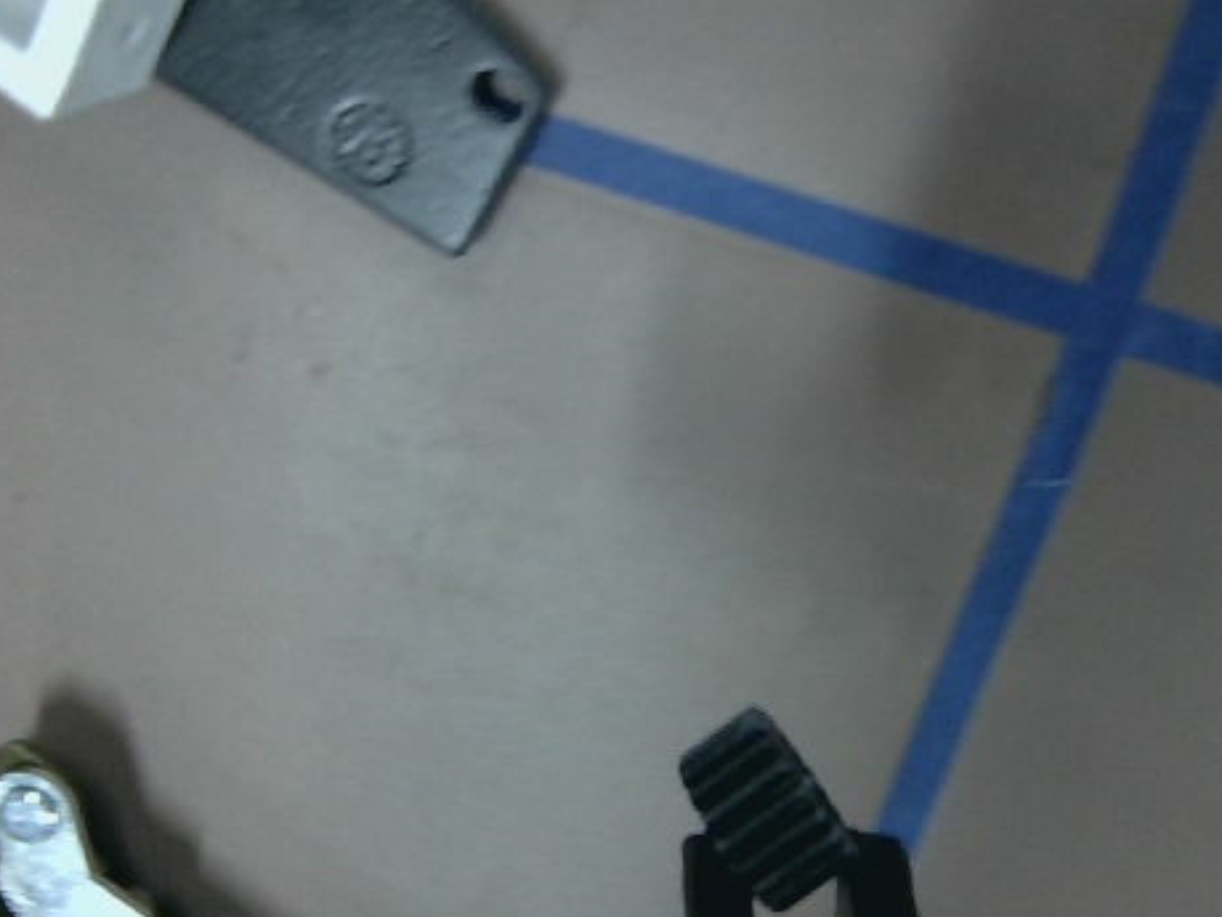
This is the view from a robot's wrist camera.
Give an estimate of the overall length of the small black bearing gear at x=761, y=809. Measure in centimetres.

2.3

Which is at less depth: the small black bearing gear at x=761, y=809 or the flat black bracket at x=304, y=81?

small black bearing gear

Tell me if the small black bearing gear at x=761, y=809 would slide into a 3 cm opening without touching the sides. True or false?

True

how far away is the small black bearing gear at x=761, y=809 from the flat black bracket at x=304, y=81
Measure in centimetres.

13.8

